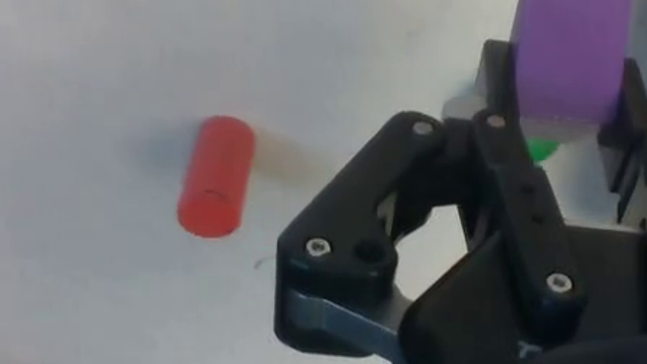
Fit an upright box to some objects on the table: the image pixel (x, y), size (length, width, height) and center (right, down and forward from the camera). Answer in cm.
1. red cylinder: [213, 198], [2.7, 2.3, 6.2], [-4.8, -0.6, 43.4] cm

